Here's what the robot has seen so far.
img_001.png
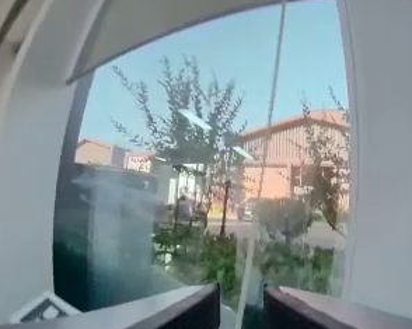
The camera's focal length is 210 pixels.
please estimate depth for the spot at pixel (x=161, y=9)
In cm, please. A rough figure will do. 50 centimetres
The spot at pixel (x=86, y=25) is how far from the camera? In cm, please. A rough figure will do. 71 centimetres
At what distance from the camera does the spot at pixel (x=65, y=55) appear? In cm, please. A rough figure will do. 67 centimetres
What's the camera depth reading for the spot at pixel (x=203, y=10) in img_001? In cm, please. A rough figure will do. 42 centimetres
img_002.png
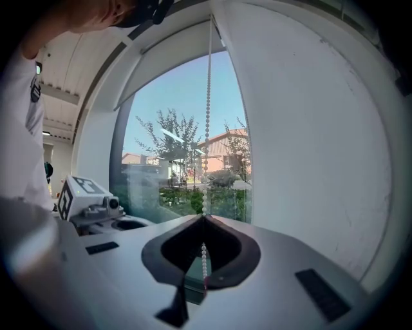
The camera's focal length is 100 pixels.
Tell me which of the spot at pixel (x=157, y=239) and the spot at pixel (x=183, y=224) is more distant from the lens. The spot at pixel (x=183, y=224)
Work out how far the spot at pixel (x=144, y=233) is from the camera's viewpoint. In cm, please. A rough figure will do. 6 centimetres
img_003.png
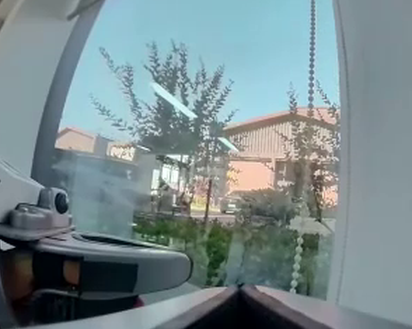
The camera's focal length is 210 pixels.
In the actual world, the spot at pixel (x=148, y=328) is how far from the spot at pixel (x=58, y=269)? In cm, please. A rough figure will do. 8 centimetres
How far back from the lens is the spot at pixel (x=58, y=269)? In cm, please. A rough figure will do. 11 centimetres
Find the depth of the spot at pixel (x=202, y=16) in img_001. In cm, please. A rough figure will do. 42 centimetres
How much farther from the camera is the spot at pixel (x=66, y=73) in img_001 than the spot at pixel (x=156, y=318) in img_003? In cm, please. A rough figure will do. 61 centimetres
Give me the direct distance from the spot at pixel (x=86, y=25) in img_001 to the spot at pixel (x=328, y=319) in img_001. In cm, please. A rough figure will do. 101 centimetres
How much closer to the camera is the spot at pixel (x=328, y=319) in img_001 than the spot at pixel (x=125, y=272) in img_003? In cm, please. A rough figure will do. 7 centimetres
